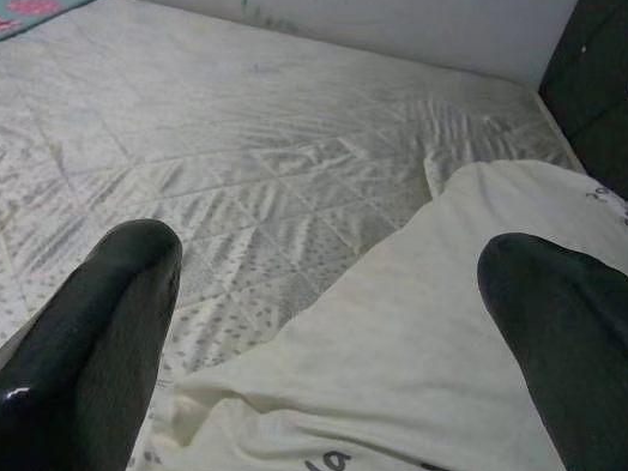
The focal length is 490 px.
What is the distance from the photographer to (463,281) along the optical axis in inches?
16.99

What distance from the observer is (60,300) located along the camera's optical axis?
70mm

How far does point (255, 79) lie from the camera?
107.3 cm

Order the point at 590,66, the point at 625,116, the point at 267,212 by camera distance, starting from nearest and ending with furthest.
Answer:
the point at 267,212 → the point at 625,116 → the point at 590,66

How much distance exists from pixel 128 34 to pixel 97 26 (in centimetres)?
7.7

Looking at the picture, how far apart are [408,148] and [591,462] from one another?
91.2 centimetres

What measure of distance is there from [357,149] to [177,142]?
325 millimetres

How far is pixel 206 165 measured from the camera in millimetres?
775

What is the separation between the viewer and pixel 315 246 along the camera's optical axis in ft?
2.22

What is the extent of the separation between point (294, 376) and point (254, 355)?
0.153 ft

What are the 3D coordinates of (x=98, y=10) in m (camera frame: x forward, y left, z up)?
(1.227, 0.554, 0.581)

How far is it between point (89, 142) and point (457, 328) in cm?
64.2

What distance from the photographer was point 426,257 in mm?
467

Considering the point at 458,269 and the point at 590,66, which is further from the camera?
the point at 590,66

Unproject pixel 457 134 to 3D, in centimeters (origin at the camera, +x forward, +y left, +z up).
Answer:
(102.8, -30.1, 21.2)

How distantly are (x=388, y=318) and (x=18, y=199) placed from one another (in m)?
0.52

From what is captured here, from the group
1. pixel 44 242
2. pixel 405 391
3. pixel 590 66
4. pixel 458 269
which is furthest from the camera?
pixel 590 66

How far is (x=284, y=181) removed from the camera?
0.78 metres

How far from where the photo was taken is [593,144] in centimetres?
98.7

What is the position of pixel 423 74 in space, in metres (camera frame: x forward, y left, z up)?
(1.259, -0.284, 0.416)

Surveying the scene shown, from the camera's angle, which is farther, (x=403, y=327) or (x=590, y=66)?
(x=590, y=66)

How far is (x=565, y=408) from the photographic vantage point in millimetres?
79

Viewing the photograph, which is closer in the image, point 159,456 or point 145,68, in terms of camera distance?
point 159,456
